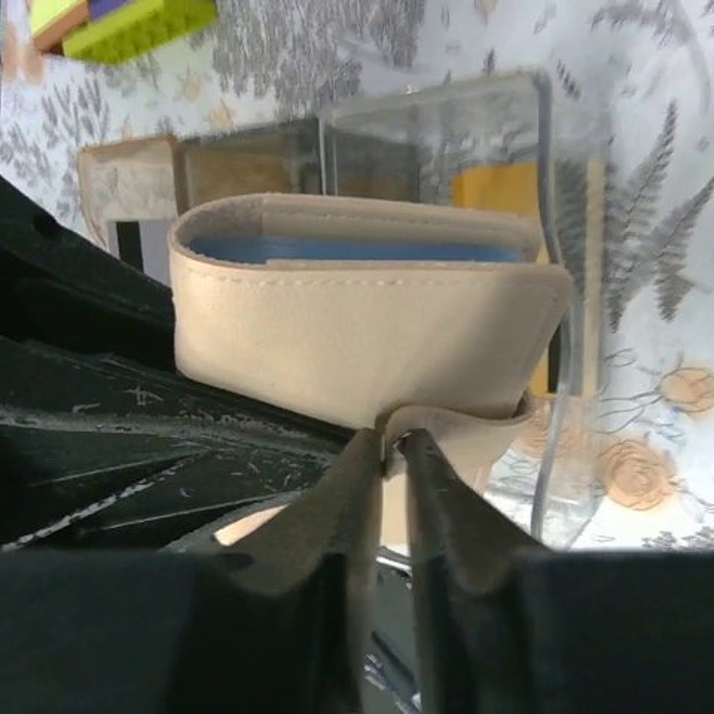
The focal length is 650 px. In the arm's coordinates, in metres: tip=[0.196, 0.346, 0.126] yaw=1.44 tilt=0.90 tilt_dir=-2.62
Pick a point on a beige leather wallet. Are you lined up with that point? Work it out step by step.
Beige leather wallet: pixel (368, 342)
Where the gripper would land if it went straight down: (584, 361)
Error right in the image: about 0.006 m (measured in the arm's xy plane; from this camera angle, the point appears left of the landing spot)
Error up in the image: about 0.027 m
Image right, in the arm's axes = (cos(yaw), sin(yaw)) = (cos(1.44), sin(1.44)) = (0.130, 0.991)
Image up, in the arm's axes = (-sin(yaw), cos(yaw)) = (-0.991, 0.130)
Move = error right * image right + error up * image up = 0.006 * (0.130, 0.991) + 0.027 * (-0.991, 0.130) = (-0.026, 0.009) m
Target = tip + move = (0.196, 0.346) + (-0.026, 0.009) = (0.170, 0.355) m
Distance to move = sqrt((-0.026)^2 + 0.009^2) = 0.028 m
Lined up (within 0.02 m)? 0.028 >= 0.02, so no
